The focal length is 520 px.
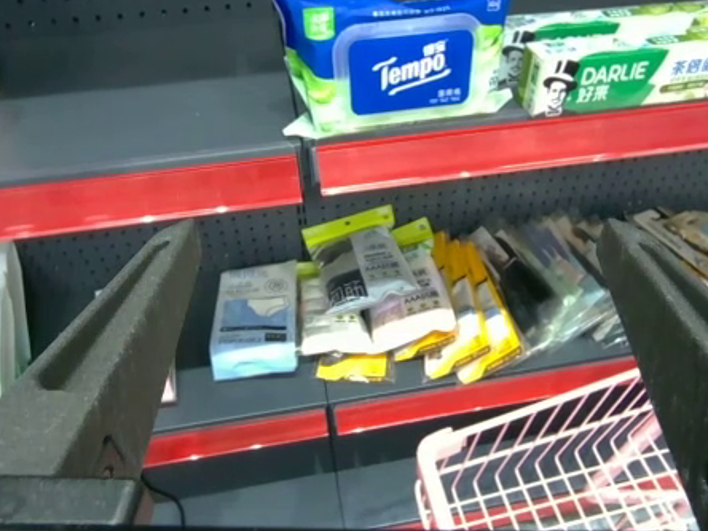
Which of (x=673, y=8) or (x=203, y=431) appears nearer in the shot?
(x=673, y=8)

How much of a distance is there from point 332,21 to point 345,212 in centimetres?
50.3

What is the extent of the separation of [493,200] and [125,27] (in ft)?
2.023

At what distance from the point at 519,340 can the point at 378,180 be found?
0.425 m

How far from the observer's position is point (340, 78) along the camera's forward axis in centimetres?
39.0

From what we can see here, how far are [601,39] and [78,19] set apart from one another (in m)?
0.549

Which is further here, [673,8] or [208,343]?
[208,343]

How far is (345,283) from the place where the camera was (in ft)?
2.521

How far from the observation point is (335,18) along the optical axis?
370 mm

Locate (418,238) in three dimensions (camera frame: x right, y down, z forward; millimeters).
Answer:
(107, -46, 879)

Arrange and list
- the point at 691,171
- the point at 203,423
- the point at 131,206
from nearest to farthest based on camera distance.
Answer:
the point at 131,206
the point at 203,423
the point at 691,171

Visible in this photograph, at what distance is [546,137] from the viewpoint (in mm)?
449

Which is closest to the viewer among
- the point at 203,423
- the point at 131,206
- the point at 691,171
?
the point at 131,206

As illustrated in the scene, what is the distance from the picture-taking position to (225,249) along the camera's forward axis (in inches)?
33.83

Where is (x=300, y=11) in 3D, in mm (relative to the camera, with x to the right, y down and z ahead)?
(-38, -180, 370)

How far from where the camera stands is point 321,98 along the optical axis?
40.1 centimetres

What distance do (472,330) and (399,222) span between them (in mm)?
241

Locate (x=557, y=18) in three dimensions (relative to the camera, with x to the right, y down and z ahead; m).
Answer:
(0.183, -0.223, 0.468)

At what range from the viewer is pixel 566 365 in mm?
788

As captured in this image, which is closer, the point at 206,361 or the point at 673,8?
the point at 673,8

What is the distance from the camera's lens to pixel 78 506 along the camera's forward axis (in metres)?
0.063

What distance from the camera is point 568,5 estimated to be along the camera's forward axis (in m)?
0.661

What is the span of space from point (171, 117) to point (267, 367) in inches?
15.84
